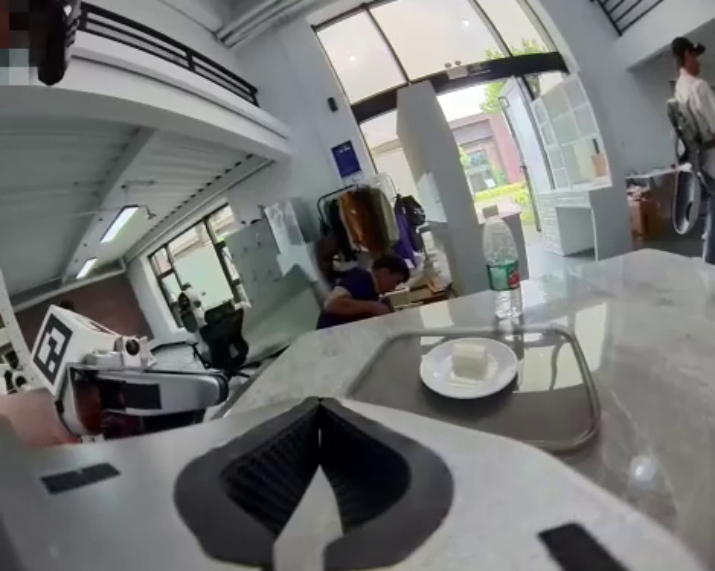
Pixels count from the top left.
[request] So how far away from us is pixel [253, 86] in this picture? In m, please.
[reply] 2.76
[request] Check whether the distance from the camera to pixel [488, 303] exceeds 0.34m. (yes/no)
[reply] yes
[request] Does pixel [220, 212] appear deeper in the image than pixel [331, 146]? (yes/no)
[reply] yes
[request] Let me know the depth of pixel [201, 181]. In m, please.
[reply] 3.08
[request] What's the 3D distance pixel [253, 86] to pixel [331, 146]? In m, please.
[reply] 1.81
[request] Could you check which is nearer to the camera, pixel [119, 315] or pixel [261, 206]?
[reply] pixel [261, 206]
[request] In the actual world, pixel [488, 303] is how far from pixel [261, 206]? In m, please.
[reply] 3.24
